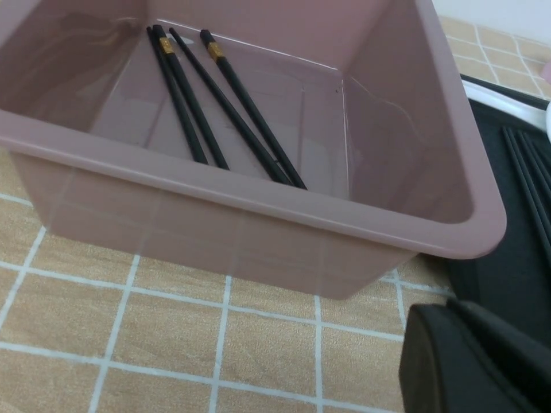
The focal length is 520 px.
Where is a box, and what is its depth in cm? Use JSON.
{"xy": [241, 183], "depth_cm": 18.8}
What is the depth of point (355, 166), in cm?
35.2
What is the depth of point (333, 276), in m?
0.25
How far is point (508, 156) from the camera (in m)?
0.41
